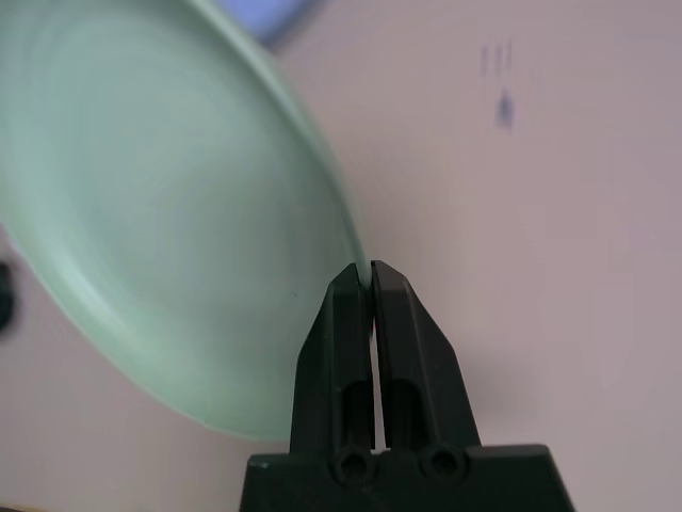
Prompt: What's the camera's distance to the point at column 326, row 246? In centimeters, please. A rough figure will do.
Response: 14 cm

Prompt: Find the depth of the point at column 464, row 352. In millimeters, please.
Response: 181 mm

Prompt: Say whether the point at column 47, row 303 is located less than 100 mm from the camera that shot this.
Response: Nope

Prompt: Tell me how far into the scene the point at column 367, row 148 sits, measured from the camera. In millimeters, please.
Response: 215 mm

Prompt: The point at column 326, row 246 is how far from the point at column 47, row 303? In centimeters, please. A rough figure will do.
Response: 26 cm

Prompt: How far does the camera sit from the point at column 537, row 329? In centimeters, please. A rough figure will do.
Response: 17 cm

